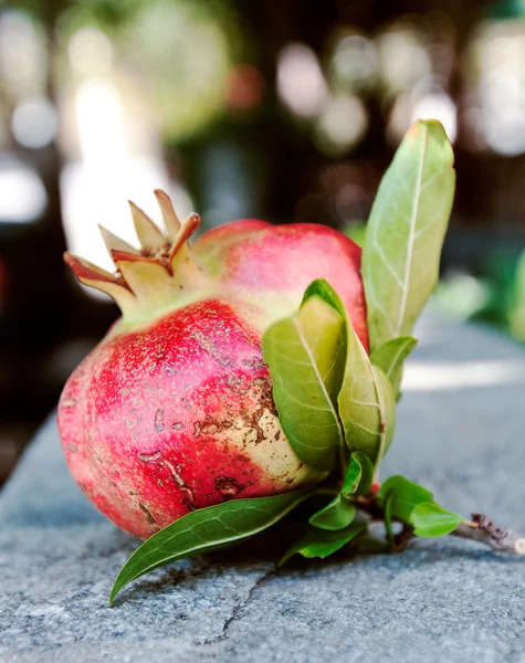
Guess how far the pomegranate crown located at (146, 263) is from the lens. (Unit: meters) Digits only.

0.30

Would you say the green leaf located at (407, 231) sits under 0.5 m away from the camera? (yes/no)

Yes

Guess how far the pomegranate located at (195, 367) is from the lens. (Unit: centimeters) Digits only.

28

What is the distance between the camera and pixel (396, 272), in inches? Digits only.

12

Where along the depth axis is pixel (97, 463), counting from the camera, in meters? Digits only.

0.30

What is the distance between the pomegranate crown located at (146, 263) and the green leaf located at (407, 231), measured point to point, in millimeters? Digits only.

65

